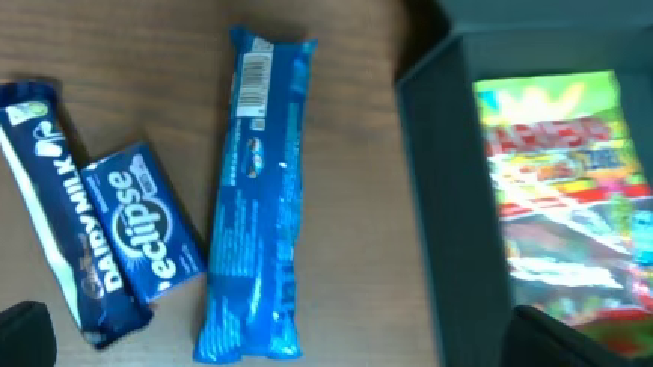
Operator: Turn this photo upside down. Is the blue Eclipse pack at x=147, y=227 then to the right or left of the gripper?
Robot: right
Operator: To swap the blue packet at x=251, y=284 and the blue Eclipse pack, which way should someone at the camera slide the blue Eclipse pack, left or right?
Robot: right
